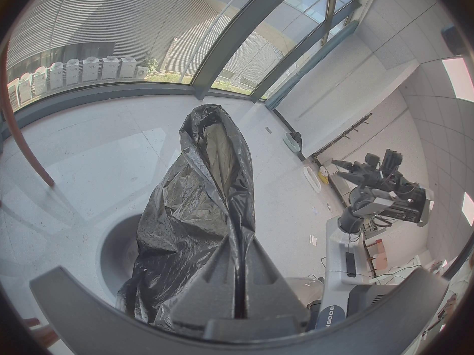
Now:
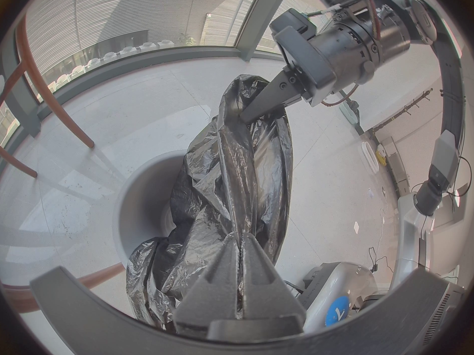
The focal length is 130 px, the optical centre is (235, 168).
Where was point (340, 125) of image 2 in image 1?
[283, 155]
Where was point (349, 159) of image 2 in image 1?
[290, 185]
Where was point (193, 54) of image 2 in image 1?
[151, 90]
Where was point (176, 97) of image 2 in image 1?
[131, 138]
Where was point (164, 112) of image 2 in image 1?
[119, 153]
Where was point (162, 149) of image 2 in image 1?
[117, 191]
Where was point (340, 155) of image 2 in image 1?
[282, 183]
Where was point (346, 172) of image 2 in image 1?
[288, 198]
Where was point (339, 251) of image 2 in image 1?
[289, 267]
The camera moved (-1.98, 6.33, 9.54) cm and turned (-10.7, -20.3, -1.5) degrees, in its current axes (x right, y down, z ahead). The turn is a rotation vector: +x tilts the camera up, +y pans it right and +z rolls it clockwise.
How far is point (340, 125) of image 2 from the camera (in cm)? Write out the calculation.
In image 1: (283, 155)
Lens distortion: too large to triangulate
Depth: about 116.3 cm
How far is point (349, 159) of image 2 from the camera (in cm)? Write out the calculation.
In image 1: (290, 185)
Lens distortion: too large to triangulate
Depth: about 94.0 cm
